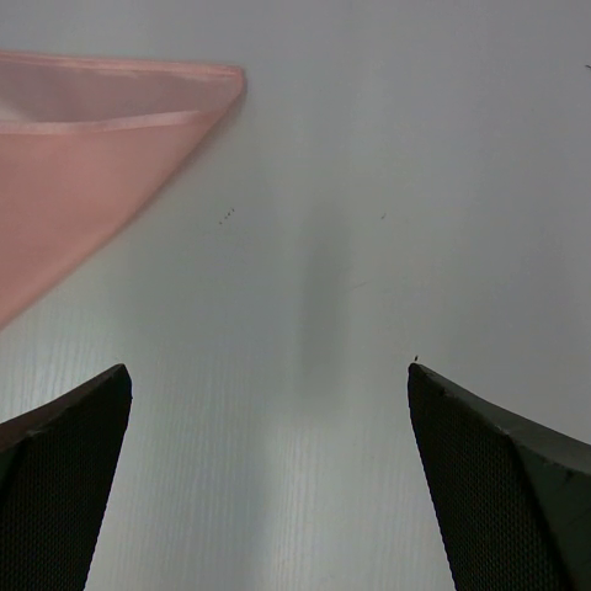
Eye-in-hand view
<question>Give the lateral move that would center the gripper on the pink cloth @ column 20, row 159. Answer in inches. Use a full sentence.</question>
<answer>Taken left-right from the claw, the pink cloth @ column 20, row 159 is located 6.4 in left.</answer>
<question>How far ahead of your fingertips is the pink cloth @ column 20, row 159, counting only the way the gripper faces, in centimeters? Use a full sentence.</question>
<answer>In the gripper's forward direction, the gap from the tips to the pink cloth @ column 20, row 159 measures 19.5 cm.</answer>
